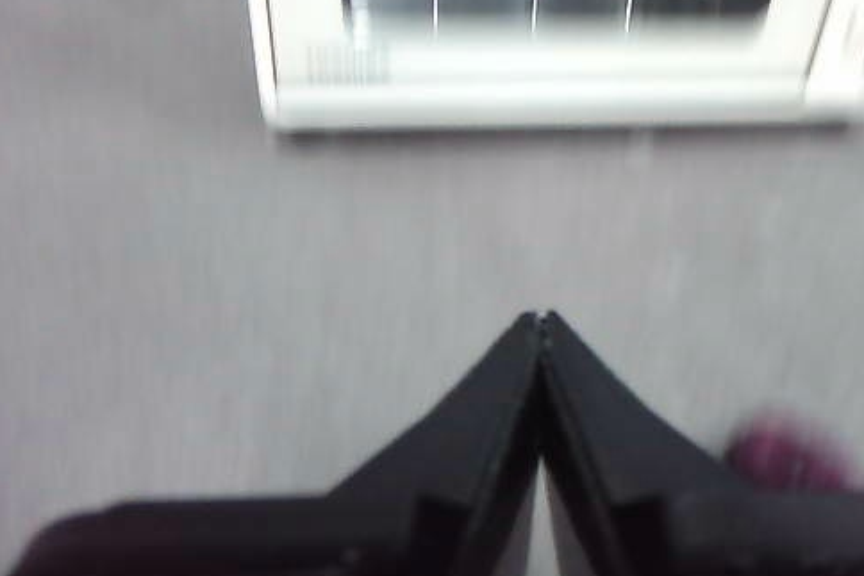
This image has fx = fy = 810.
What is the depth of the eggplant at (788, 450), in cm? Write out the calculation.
Real size ≈ 4.9 cm
Opposite edges: (724, 448), (845, 452)
Apparent size = √((845 − 724)² + (452 − 448)²) = 121 px
Depth = focal length × real size ÷ apparent size = 810 × 4.9 ÷ 121 = 32.8 cm
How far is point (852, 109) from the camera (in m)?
0.47
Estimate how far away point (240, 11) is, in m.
0.62
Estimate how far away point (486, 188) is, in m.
0.45
